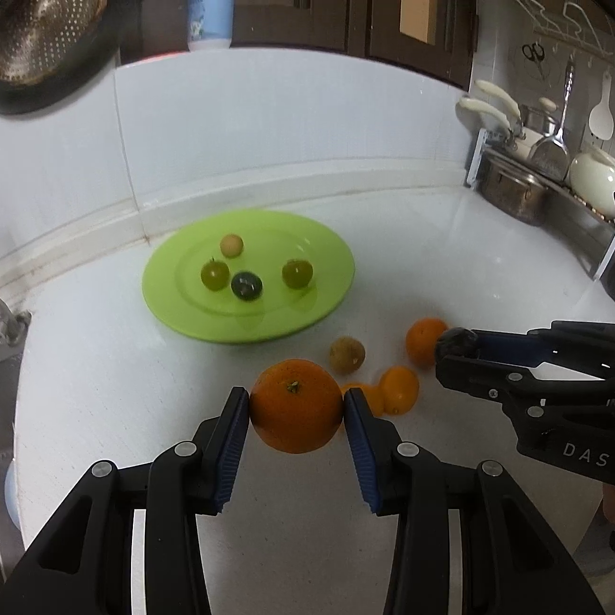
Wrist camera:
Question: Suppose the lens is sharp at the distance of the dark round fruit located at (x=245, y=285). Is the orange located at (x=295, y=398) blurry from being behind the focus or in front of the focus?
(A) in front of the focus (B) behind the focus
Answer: (A) in front of the focus

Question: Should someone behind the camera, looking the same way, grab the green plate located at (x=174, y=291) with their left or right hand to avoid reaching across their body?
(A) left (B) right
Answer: (A) left

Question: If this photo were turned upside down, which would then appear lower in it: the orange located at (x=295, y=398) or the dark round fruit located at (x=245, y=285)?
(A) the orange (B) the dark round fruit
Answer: (B) the dark round fruit

